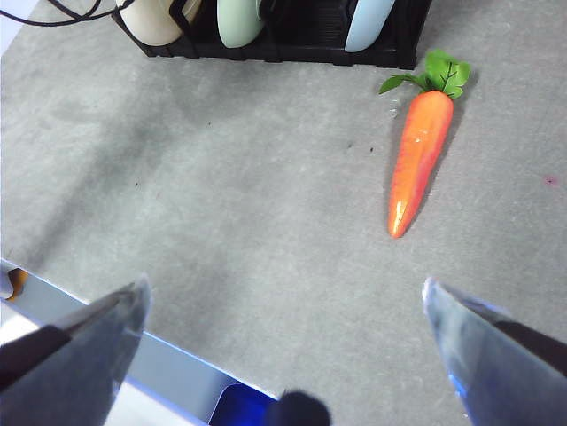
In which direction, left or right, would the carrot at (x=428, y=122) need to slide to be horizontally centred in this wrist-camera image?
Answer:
left
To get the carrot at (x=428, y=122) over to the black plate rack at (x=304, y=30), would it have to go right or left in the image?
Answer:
left
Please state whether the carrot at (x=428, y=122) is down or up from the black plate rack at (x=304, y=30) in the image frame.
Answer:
down
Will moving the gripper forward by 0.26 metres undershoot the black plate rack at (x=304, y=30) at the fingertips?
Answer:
yes
